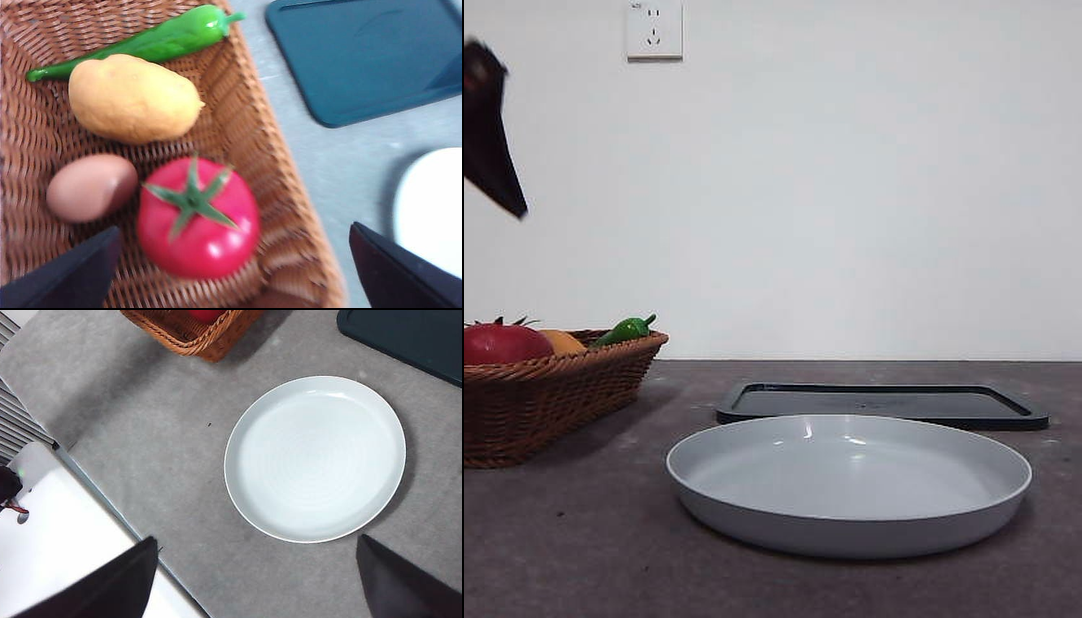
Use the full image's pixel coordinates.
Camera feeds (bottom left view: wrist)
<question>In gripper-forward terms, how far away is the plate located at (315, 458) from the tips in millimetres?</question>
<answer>252 mm.</answer>
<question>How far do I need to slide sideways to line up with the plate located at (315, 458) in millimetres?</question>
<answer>Right: 61 mm.</answer>
